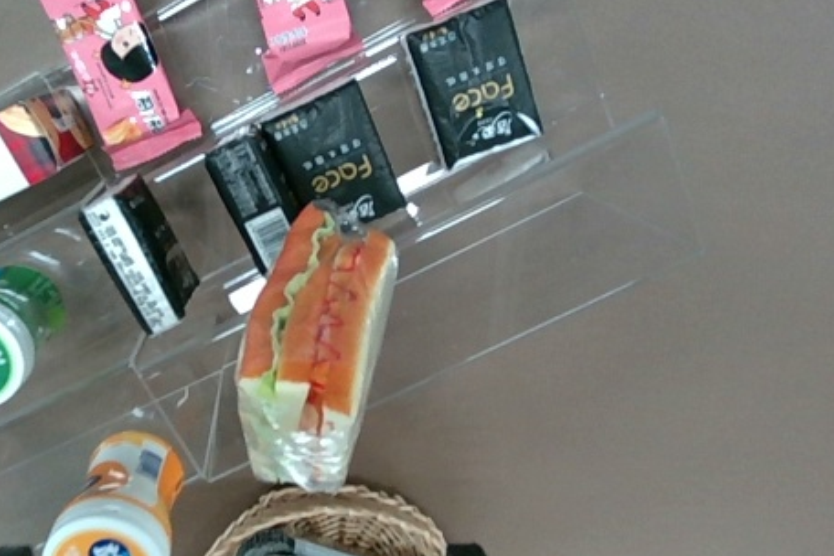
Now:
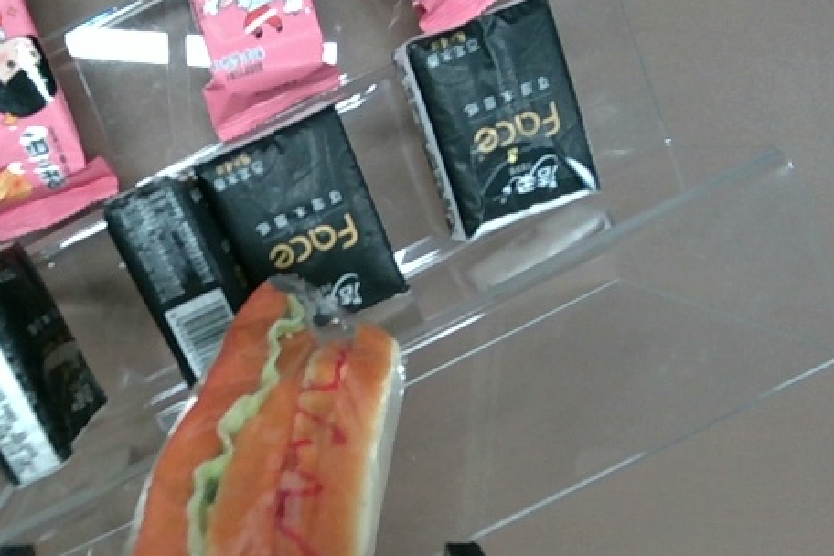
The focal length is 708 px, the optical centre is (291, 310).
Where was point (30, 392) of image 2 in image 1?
[158, 275]
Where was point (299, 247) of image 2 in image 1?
[331, 178]
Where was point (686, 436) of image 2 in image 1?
[633, 314]
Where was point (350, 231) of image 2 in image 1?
[366, 166]
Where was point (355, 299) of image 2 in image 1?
[370, 212]
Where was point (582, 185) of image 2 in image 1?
[529, 132]
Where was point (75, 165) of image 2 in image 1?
[172, 116]
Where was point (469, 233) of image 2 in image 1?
[449, 166]
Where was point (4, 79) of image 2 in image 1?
[121, 55]
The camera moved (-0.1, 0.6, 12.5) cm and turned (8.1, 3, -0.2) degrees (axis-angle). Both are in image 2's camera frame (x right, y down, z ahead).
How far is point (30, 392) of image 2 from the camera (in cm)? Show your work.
Same point in image 1: (158, 275)
Lens distortion: small
Corrected for the turn = (158, 275) rotated by (-8.1, -3, 0.2) degrees = (119, 375)
Parallax in x = 119 - 30 = 89 px
Pixels from centre = 119 - 291 = -172 px
Depth = (focal length × move right - pixels from centre × move ahead) / parallax = (708 × (-0.1) - (-172) × 12.5) / 89 = (-70.8 - (-2150)) / 89 = 2079.2 / 89 = 23.4 cm
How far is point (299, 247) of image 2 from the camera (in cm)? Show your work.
Same point in image 1: (331, 178)
Lens distortion: small
Corrected for the turn = (331, 178) rotated by (-8.1, -3, 0.2) degrees = (294, 280)
Parallax in y = 280 - 247 = 33 px
Pixels from centre = 280 - 310 = -30 px
Depth = (focal length × move down - pixels from centre × move ahead) / parallax = (708 × 0.6 - (-30) × 12.5) / 33 = (424.8 - (-375)) / 33 = 799.8 / 33 = 24.2 cm
